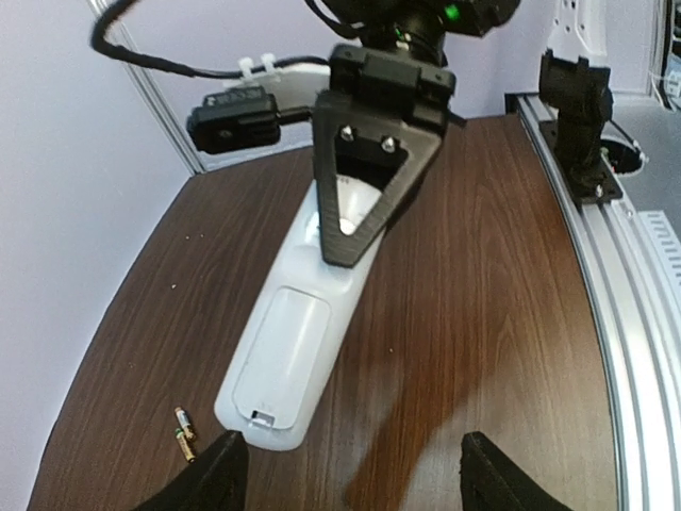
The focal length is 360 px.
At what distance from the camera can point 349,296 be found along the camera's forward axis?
0.167m

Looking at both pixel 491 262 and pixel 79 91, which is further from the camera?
pixel 79 91

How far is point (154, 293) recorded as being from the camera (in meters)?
0.509

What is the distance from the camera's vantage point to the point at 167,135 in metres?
0.717

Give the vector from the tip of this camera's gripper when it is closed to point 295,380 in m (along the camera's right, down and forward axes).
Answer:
(-0.025, -0.003, 0.057)

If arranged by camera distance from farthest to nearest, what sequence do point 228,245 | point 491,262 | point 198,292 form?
point 228,245 → point 198,292 → point 491,262

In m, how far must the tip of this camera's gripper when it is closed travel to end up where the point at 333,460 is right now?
0.214

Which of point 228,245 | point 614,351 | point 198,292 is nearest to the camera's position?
point 614,351

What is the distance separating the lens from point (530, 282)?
328 millimetres

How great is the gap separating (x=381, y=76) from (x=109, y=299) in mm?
618

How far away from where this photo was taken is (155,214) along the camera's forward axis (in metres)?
0.677

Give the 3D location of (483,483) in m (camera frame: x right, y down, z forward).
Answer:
(0.033, 0.053, 0.073)

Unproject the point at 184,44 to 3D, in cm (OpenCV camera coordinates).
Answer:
(-33.7, -45.4, 58.3)

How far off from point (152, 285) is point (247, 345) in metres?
0.456

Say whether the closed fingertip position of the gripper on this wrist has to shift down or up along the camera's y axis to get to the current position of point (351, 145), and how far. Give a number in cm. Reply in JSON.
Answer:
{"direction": "up", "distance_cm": 11.3}

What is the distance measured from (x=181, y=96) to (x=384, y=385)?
734 millimetres

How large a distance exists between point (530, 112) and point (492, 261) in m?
0.342

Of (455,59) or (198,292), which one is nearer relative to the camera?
(198,292)

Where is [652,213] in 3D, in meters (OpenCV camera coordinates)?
(0.362, -0.063, 0.319)

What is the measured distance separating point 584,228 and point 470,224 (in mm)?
138

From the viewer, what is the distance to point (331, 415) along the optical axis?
0.304m

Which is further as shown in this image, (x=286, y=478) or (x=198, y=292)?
(x=198, y=292)

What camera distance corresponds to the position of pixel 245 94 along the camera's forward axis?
0.596 feet

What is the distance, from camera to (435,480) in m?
0.240

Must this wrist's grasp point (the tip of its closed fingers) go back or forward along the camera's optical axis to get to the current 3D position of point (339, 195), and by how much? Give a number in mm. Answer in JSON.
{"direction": "forward", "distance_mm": 81}

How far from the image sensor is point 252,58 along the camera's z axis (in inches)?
23.55

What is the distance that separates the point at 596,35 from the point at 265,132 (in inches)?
14.01
